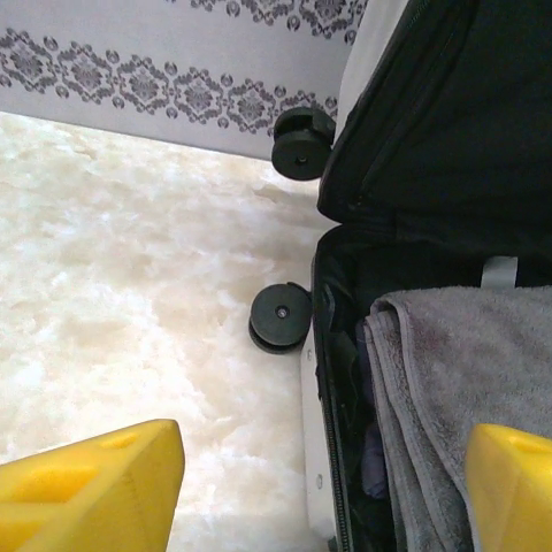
The Euclidean distance from the gripper fingertips to the small white tag is 0.378 m.
The end effector points straight at the wheel at <304, 129> after shifting 0.019 m left and 0.015 m up.
The side-to-side move that centers the gripper on the luggage at <521, 131> is 0.129 m right.
In the gripper's own frame, the luggage at <521, 131>'s up/down displacement from the approach line is 0.030 m up.
The camera is separated from the wheel at <304, 129> by 0.407 m.
